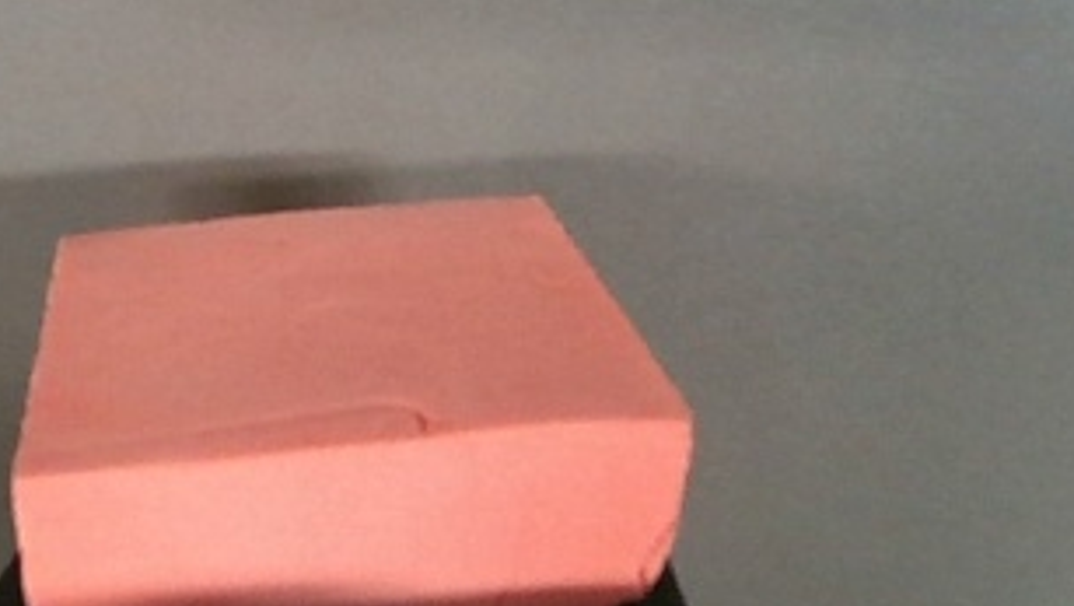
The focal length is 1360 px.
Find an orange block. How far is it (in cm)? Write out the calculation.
Position in the image: (348, 478)
Edges: (22, 567), (662, 567)
Apparent size = 662 − 22 = 640 px
Actual size ≈ 6.0 cm
Distance from the camera = focal length × actual size / apparent size = 1360 × 6.0 / 640 = 12.8 cm
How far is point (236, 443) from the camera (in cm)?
12.3
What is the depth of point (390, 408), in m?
0.128
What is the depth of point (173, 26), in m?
0.203
